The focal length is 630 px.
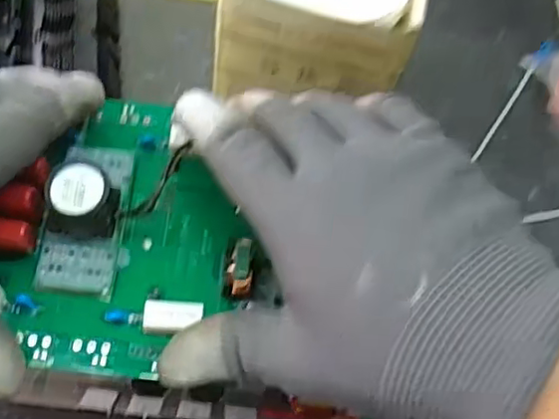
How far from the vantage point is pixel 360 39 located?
33.5 centimetres

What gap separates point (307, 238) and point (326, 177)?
23 mm

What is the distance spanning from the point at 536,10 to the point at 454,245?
1.248 feet

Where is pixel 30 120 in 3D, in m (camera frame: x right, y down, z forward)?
(-0.095, -0.034, 0.232)

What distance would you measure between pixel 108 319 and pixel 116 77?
0.717ft

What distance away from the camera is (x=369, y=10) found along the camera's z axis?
34.2 centimetres

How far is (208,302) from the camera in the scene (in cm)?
25.3

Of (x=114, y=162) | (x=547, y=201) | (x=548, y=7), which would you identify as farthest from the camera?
(x=548, y=7)

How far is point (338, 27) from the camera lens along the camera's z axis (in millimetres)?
333

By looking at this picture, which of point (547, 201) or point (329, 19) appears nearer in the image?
point (329, 19)

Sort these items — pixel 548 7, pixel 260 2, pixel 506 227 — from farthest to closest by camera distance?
1. pixel 548 7
2. pixel 260 2
3. pixel 506 227

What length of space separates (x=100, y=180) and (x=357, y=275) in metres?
0.106

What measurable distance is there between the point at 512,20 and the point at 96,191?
1.270 ft

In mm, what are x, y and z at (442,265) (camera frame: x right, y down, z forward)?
(48, 17, 193)

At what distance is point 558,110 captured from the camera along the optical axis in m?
0.454

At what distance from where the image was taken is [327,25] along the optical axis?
333 mm

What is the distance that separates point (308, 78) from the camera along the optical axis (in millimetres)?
364

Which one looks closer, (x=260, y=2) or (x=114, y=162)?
(x=114, y=162)

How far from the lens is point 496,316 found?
0.188 m

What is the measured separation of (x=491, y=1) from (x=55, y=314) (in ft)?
1.375

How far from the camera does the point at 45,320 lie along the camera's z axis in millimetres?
239

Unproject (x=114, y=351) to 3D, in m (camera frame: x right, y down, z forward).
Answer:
(-0.064, 0.055, 0.239)

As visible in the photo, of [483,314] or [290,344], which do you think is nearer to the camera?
[483,314]
